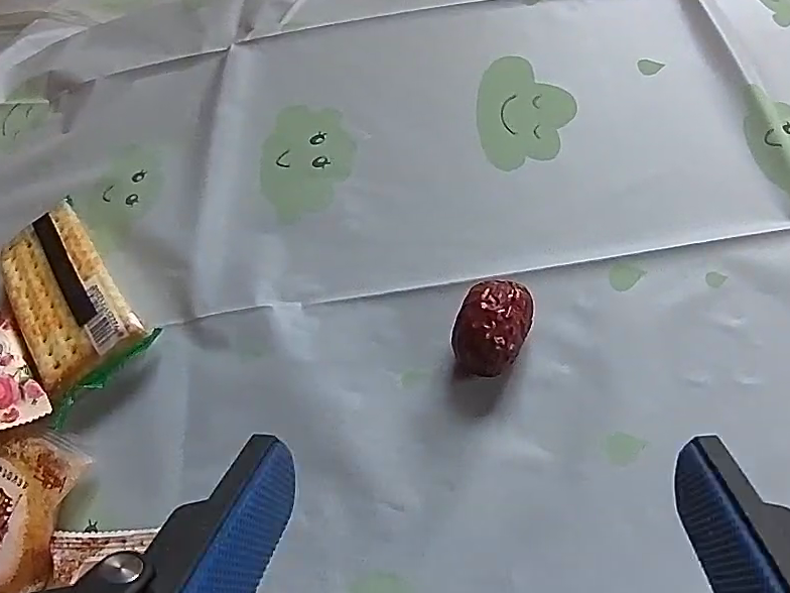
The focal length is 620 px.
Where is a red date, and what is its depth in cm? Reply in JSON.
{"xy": [493, 325], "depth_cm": 19.8}
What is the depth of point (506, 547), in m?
0.178
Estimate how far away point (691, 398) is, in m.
0.199
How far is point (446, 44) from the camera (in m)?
0.299
